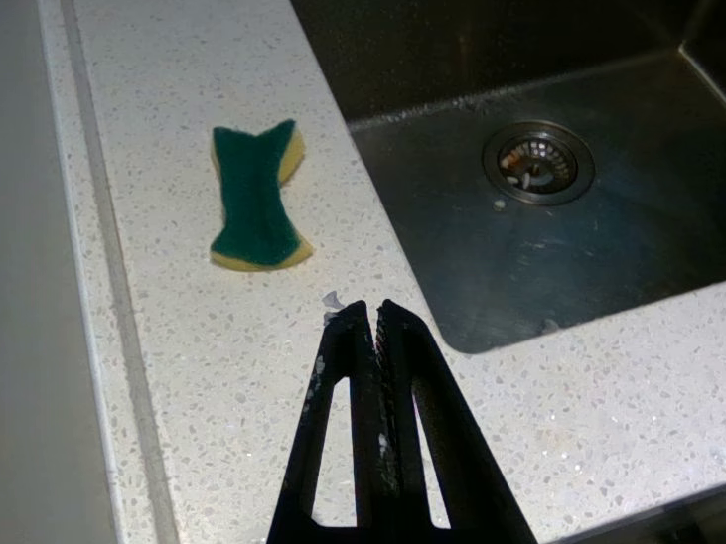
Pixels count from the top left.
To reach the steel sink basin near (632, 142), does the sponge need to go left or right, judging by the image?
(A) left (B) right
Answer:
B
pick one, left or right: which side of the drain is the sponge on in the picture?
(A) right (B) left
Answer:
B
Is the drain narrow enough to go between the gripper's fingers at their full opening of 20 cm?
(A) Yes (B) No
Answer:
A
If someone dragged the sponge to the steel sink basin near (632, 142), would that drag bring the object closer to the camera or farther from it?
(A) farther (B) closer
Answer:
A
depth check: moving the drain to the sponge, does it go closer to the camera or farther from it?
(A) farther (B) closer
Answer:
B
